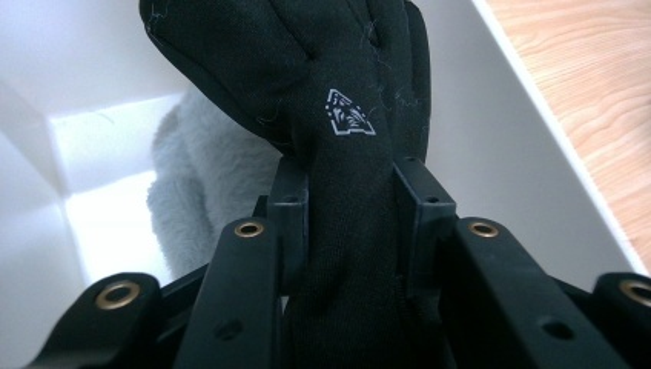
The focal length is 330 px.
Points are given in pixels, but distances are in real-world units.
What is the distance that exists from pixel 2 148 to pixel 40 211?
0.038m

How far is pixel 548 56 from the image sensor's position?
367mm

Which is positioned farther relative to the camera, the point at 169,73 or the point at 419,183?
the point at 169,73

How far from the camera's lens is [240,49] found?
0.100 metres

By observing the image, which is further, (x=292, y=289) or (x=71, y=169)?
(x=71, y=169)

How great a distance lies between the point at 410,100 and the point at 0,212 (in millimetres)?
203

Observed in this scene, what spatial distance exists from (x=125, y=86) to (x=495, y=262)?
249 mm

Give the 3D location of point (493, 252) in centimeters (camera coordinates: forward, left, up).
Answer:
(6.9, -3.5, -1.4)

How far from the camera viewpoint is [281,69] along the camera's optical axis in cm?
10.1

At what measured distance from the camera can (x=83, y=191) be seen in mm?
210

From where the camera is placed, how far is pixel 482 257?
6.7cm

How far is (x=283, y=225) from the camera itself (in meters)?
0.083

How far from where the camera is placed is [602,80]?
37.7 centimetres

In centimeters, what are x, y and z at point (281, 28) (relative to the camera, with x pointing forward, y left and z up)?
(10.1, 1.3, 4.8)

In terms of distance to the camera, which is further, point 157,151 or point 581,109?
point 581,109

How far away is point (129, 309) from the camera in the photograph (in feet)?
0.183

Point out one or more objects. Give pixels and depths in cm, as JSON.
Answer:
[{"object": "black glove", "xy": [338, 100], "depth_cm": 9.9}]

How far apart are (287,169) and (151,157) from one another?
0.543 feet
